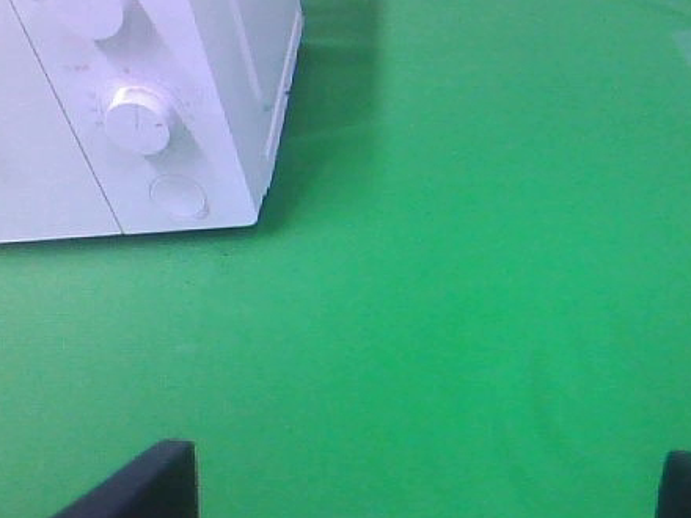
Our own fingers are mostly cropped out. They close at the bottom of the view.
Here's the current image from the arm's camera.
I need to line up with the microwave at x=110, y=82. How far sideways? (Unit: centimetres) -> 17.8 cm left or so.
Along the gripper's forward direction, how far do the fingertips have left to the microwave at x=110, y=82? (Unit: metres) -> The microwave at x=110, y=82 is 0.370 m ahead.
